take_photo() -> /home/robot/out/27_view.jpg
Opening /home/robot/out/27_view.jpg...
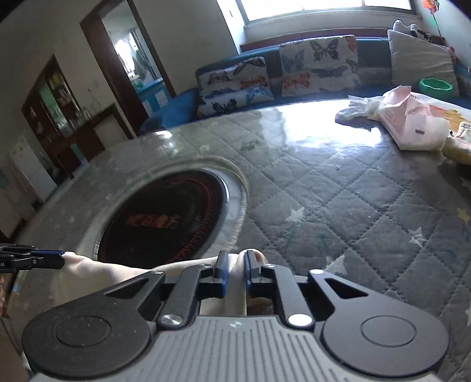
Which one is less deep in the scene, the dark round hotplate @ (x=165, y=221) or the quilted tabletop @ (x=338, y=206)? The quilted tabletop.
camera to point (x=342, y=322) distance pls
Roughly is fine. 0.05 meters.
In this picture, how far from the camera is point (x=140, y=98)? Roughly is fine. 2.75 meters.
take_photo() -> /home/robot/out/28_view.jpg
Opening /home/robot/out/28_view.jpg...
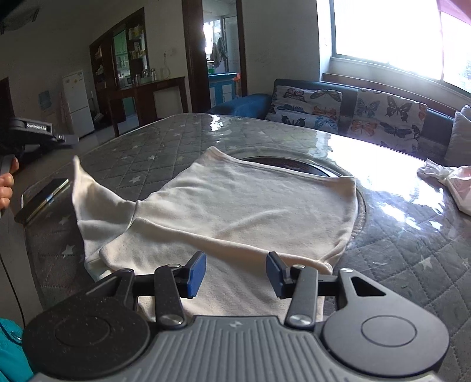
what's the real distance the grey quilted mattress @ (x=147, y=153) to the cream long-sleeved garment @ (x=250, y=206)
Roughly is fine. 0.33 meters.
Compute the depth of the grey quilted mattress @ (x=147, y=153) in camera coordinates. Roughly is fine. 0.50 meters.
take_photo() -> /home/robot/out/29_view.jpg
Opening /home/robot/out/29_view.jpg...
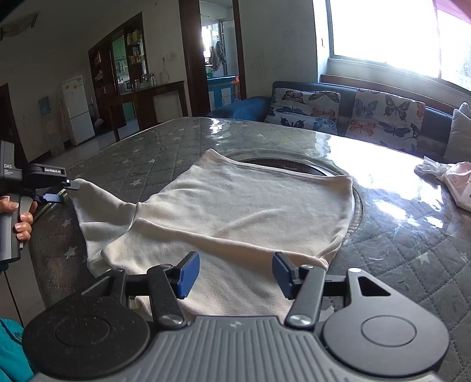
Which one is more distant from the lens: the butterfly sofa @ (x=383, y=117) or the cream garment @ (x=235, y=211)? The butterfly sofa.
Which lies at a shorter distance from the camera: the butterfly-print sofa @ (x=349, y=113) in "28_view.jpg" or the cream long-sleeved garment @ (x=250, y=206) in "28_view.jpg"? The cream long-sleeved garment.
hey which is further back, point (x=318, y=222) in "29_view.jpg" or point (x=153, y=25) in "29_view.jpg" Point (x=153, y=25) in "29_view.jpg".
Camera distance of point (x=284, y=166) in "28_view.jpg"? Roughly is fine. 0.40 meters.
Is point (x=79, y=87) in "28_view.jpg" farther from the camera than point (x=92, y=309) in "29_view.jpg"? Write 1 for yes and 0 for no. 1
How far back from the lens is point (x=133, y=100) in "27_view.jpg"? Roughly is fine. 2.46 meters.
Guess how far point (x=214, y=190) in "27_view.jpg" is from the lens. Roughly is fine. 0.31 meters.
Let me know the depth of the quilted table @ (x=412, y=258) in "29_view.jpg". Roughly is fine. 0.19 meters.
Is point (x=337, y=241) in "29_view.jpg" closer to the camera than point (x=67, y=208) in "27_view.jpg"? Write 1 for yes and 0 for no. 1
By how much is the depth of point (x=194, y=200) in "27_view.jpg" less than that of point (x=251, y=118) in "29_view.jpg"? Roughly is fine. 1.38 meters.
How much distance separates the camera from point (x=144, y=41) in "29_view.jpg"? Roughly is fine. 2.45 meters.
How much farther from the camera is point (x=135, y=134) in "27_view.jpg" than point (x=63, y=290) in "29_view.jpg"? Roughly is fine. 2.47 meters.
